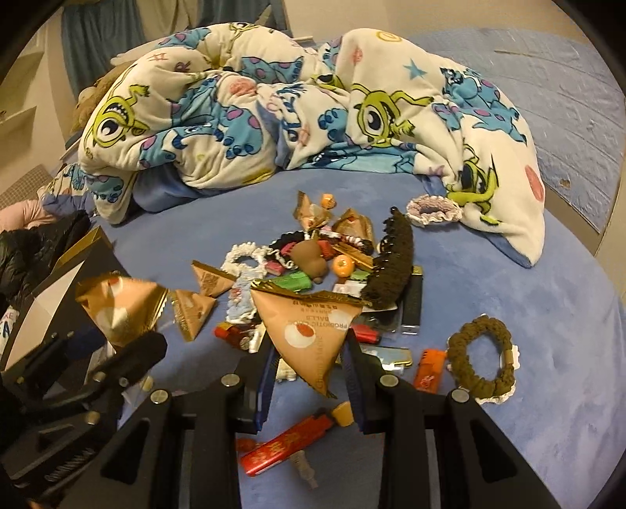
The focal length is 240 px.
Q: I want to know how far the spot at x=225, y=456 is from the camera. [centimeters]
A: roughly 4.5 centimeters
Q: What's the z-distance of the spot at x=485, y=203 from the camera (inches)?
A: roughly 9.0 inches
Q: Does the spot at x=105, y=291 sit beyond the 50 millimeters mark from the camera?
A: yep
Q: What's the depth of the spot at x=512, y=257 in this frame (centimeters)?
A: roughly 20.9 centimeters
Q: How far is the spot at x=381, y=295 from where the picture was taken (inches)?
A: roughly 7.5 inches
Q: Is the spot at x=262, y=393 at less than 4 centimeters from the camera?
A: nope
